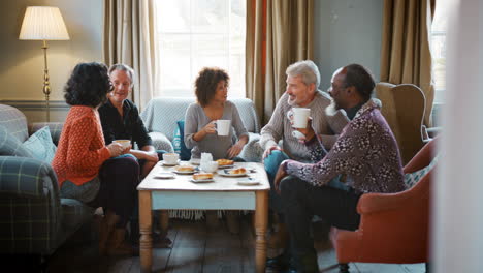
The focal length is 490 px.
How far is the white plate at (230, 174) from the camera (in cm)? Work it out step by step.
Endpoints: (217, 172), (247, 174)
Actual size ≈ 15.9 cm
Size in pixels = sqrt((247 - 217)^2 + (174 - 172)^2) = 30 px
Distance = focal length * actual size / size in pixels = 490 * 15.9 / 30 = 259.7 cm
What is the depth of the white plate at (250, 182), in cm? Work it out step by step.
Endpoints: (237, 182), (260, 182)
Actual size ≈ 11.5 cm
Size in pixels = 260 - 237 = 23 px
Distance = focal length * actual size / size in pixels = 490 * 11.5 / 23 = 245.0 cm
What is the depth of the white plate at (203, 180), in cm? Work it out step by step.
Endpoints: (189, 180), (214, 180)
Actual size ≈ 12.3 cm
Size in pixels = 214 - 189 = 25 px
Distance = focal length * actual size / size in pixels = 490 * 12.3 / 25 = 241.1 cm
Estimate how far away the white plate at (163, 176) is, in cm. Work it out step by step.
Endpoints: (153, 176), (174, 176)
Actual size ≈ 11.0 cm
Size in pixels = 174 - 153 = 21 px
Distance = focal length * actual size / size in pixels = 490 * 11.0 / 21 = 256.7 cm
